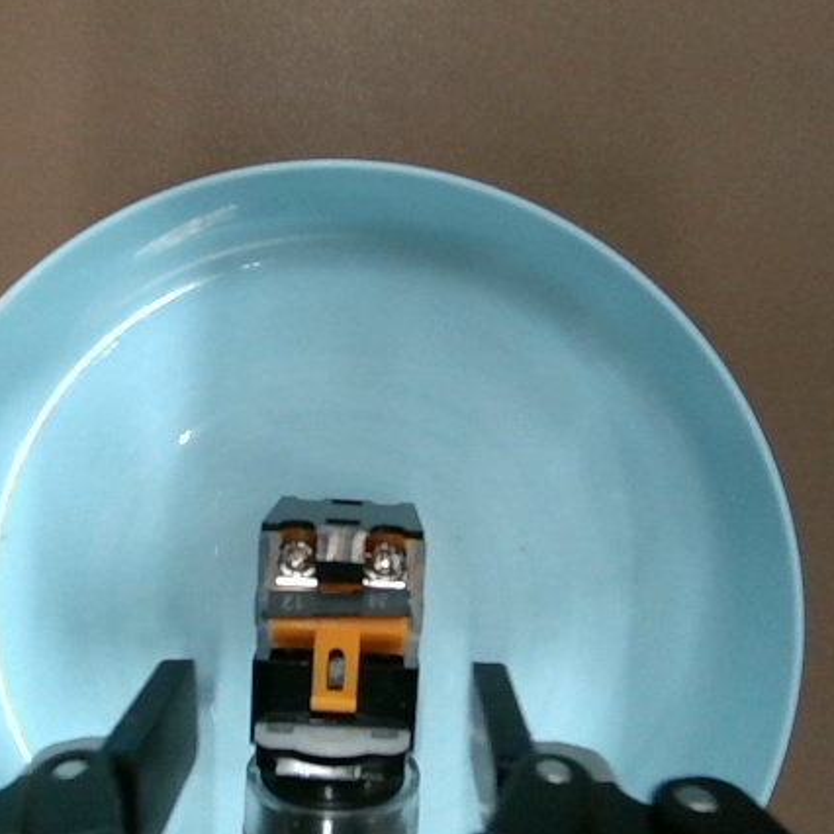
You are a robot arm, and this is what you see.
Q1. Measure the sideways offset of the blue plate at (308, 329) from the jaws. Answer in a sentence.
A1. Centering the tool tip on the blue plate calls for a sideways translation of 0.4 centimetres left.

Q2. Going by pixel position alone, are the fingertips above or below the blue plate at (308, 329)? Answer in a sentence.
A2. The fingertips appear below the blue plate at (308, 329) in the image.

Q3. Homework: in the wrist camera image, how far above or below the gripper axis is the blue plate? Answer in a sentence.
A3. In the tool frame, the up-or-down offset from the tool line to the blue plate is 8.5 centimetres up.

